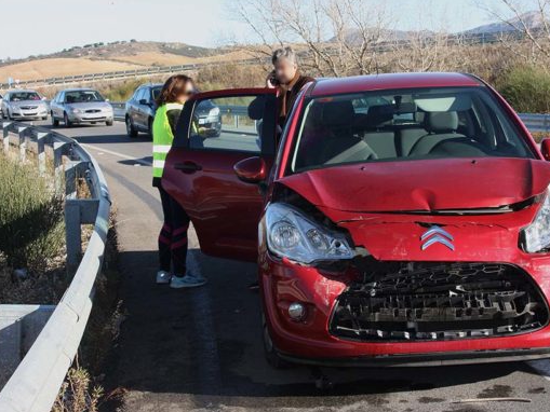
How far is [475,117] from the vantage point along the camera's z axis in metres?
6.31

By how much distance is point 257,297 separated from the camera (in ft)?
24.4

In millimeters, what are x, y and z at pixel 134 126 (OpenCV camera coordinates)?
(-4245, -2402, 28535)

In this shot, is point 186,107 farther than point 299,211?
Yes

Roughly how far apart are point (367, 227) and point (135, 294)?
3.57 m

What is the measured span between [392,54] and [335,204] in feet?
111

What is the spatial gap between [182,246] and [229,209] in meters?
0.91

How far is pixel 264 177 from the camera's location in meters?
6.20

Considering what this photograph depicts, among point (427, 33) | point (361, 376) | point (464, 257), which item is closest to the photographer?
point (464, 257)

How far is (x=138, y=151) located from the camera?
79.2ft

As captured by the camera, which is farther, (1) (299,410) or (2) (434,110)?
(2) (434,110)

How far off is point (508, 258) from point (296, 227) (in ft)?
3.60

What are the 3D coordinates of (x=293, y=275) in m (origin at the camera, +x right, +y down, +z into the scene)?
(0.09, 0.35, 4.76)

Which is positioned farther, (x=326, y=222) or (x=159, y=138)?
(x=159, y=138)

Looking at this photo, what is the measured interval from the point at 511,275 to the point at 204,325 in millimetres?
2739

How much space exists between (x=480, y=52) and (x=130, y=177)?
123 feet

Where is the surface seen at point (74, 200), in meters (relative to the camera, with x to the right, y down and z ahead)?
(-1.44, -0.04, 6.81)

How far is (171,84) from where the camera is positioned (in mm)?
8098

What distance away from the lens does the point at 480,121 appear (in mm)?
6280

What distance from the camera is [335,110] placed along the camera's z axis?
20.7 ft

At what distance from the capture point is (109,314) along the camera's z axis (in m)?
6.96

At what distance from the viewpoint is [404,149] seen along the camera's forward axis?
6.17 meters

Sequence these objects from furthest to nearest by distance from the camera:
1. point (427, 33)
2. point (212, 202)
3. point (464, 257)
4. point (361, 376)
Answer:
1. point (427, 33)
2. point (212, 202)
3. point (361, 376)
4. point (464, 257)
